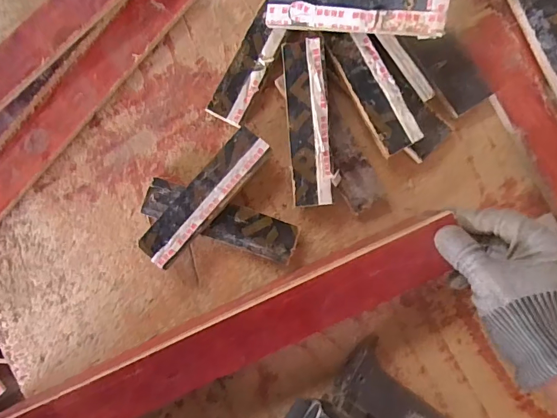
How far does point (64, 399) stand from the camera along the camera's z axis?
36.7cm

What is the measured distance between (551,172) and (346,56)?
234 mm

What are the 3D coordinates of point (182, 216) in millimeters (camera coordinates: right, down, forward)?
(-99, 8, 406)

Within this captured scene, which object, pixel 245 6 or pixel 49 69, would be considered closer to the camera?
pixel 49 69

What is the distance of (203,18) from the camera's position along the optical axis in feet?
1.453

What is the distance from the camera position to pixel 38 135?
0.421 metres

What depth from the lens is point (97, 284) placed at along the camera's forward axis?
0.427 metres

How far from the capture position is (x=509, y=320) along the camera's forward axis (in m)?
0.327

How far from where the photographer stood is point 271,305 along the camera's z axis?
0.376 m

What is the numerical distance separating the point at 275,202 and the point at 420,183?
15.1 cm

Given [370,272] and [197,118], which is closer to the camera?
[370,272]

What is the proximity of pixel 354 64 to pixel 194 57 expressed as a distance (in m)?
0.167

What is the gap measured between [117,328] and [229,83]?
28.9 cm

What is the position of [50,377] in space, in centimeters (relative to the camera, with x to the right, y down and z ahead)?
(-25.4, 18.7, 42.1)

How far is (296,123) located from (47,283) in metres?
0.320

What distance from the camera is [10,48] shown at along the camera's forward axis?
1.303 ft

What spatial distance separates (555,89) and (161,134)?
0.394m

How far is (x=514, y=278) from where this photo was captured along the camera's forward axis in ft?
1.091

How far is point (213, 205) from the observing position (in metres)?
0.409

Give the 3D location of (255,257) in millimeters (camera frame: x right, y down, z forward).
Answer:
(-28, 53, 439)
